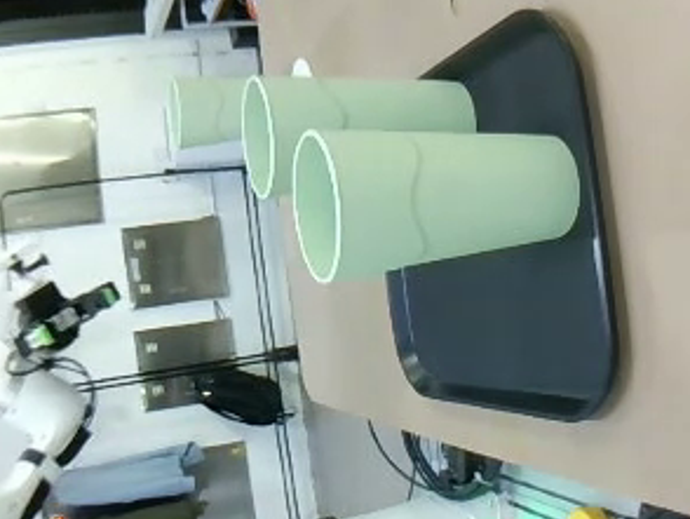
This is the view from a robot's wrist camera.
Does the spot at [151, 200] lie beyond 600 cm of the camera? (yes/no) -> no
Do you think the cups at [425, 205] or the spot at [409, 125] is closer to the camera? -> cups at [425, 205]
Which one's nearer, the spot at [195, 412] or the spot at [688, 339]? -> spot at [688, 339]
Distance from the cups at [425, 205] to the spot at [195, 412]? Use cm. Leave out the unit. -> 386.2
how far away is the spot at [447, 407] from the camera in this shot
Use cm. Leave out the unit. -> 72.0
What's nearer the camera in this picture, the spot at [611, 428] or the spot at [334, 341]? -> spot at [611, 428]
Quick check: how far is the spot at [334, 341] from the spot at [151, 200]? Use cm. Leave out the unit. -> 340.4
